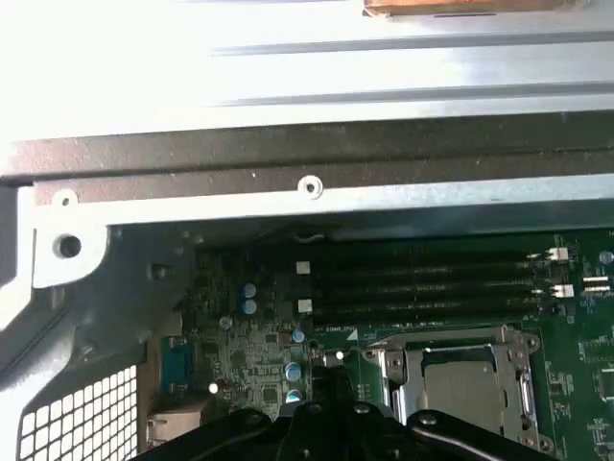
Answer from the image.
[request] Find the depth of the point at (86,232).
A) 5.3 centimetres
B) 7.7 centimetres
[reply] B
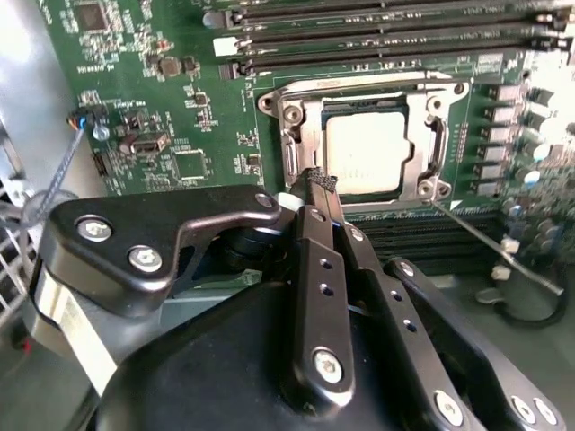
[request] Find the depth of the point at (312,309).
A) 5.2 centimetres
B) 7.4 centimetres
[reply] B
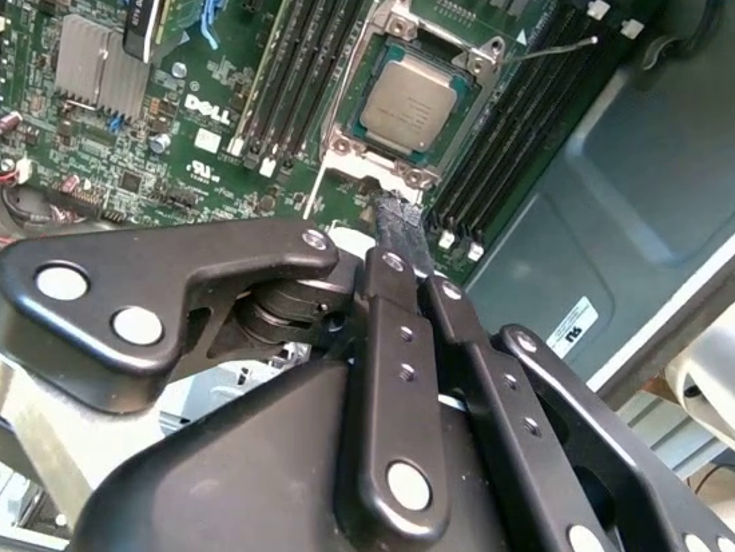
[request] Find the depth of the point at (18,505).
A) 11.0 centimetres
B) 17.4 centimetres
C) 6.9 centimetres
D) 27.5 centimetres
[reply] D
